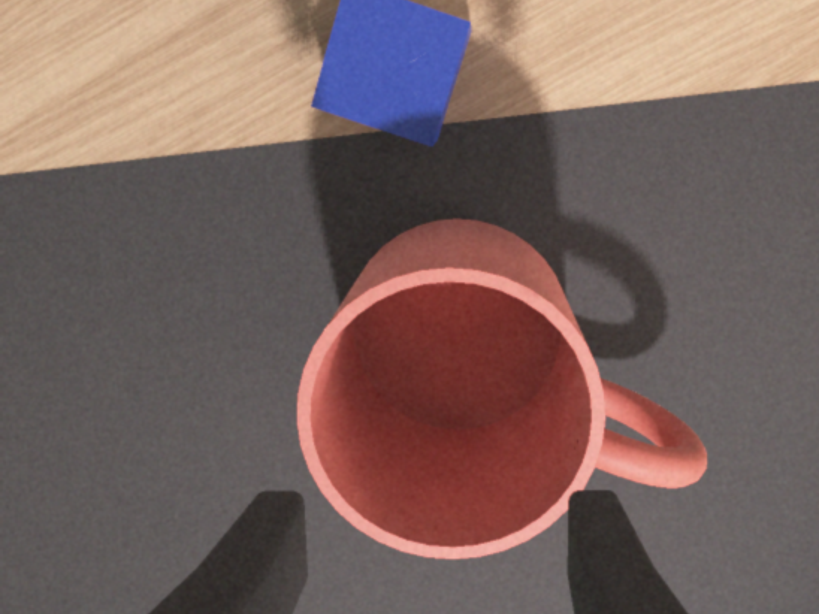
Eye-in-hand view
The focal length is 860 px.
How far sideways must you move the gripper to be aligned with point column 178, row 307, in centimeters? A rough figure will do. Something like 9 centimeters left.
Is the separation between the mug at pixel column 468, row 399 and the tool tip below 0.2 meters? Yes
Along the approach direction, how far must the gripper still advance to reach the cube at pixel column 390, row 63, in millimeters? Close to 95 millimeters.
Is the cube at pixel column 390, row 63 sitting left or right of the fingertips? Left, that's it.
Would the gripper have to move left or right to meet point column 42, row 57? Hmm, left.
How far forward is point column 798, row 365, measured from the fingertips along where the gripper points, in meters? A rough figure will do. 0.13 meters from the fingertips.
